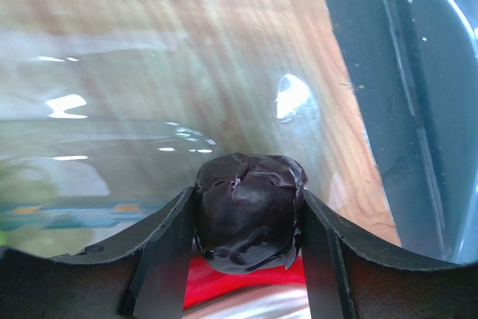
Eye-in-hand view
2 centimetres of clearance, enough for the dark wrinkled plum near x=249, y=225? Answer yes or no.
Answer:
No
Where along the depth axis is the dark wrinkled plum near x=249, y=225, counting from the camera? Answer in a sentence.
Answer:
From the lens, the dark wrinkled plum near x=249, y=225 is about 11.9 centimetres away.
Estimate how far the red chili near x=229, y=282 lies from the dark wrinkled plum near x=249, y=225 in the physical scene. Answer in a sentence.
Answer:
The distance separating the dark wrinkled plum near x=249, y=225 and the red chili near x=229, y=282 is roughly 7.2 centimetres.
